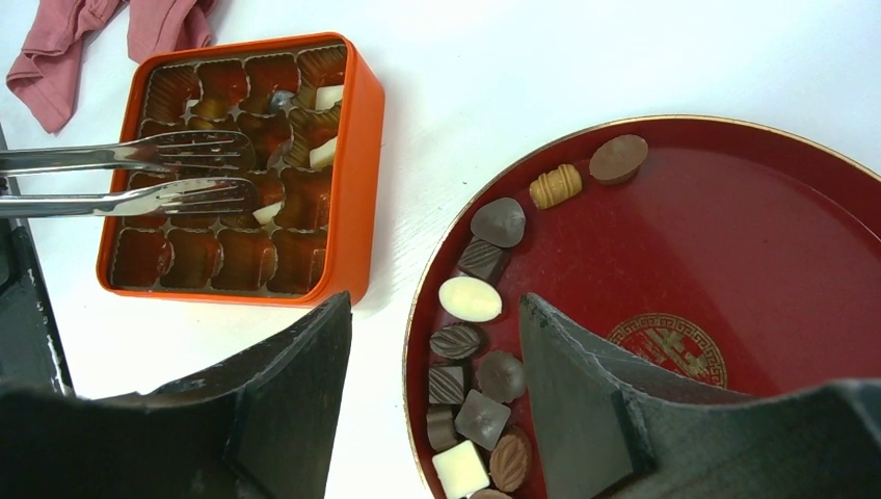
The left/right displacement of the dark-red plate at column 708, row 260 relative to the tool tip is 16 centimeters right.
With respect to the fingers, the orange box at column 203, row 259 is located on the left.
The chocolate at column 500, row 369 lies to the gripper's right.
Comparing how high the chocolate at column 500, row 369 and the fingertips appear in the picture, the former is lower.
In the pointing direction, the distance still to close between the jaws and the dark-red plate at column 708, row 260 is 8 centimeters.
